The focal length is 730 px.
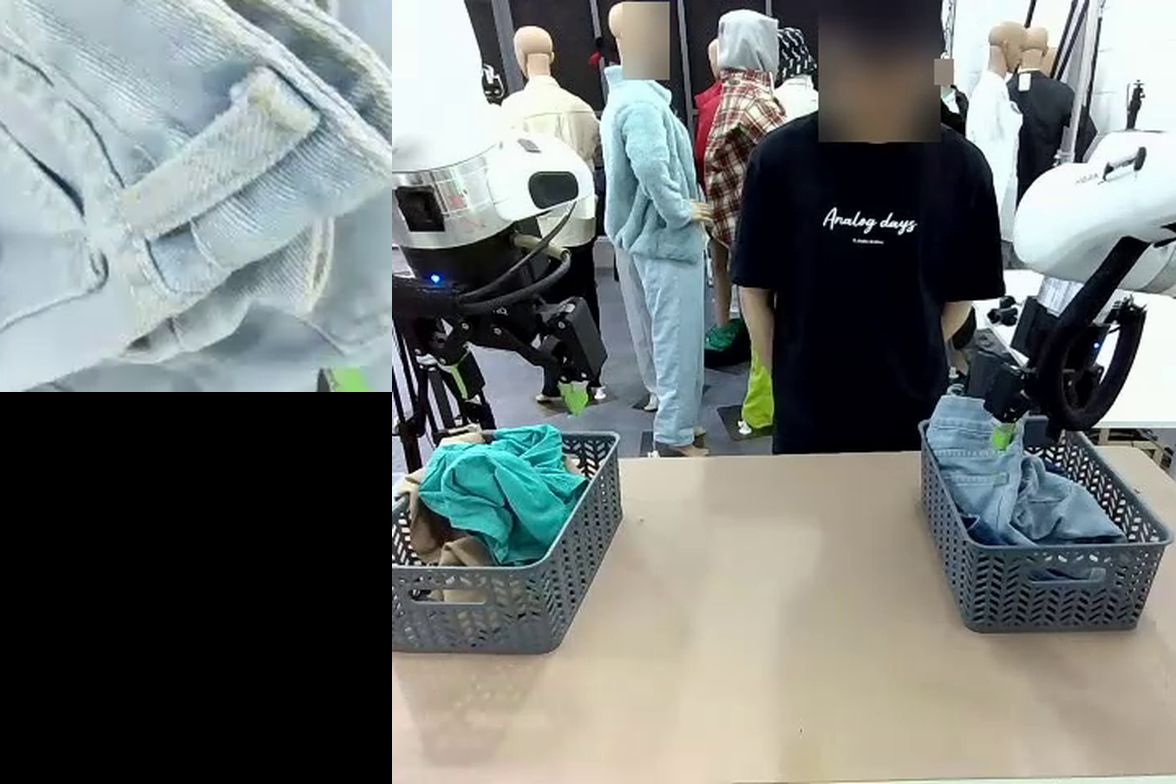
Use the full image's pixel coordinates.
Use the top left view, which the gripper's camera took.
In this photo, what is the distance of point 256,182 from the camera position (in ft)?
0.431

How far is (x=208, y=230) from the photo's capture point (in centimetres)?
14.2

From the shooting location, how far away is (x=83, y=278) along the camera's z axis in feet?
0.558

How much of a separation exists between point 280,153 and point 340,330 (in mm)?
88

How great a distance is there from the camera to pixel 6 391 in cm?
20.2

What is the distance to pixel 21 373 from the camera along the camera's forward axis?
0.641ft

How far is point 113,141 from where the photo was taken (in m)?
0.144

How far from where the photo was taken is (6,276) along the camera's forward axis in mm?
193

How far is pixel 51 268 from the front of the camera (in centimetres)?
17.8

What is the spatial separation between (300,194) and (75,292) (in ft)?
0.226

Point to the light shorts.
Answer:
[188, 125]

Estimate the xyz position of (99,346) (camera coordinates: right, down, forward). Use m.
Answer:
(-0.024, 0.036, 0.173)

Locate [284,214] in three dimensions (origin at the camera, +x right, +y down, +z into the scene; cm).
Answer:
(1.6, 0.3, 13.4)
